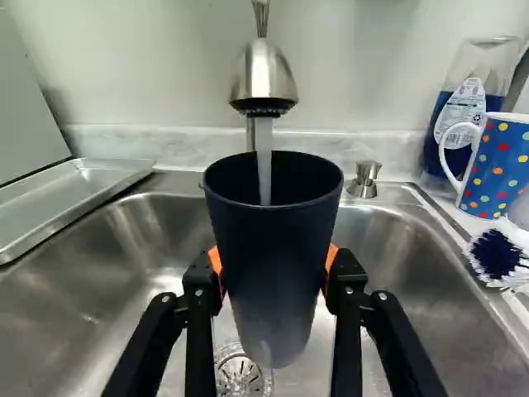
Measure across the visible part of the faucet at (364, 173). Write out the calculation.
Physical size: about 6.3 cm
Endpoints: (361, 197), (367, 161)
Apparent size = sqrt((367 - 361)^2 + (197 - 161)^2) = 36 px
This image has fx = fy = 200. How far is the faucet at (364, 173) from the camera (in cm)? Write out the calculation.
Depth = focal length * physical size / apparent size = 200 * 6.3 / 36 = 35.0 cm
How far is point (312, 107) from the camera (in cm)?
40.6
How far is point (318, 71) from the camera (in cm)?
37.3
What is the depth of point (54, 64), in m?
0.424
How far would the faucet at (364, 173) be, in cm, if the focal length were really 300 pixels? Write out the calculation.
Depth = focal length * physical size / apparent size = 300 * 6.3 / 36 = 52.5 cm
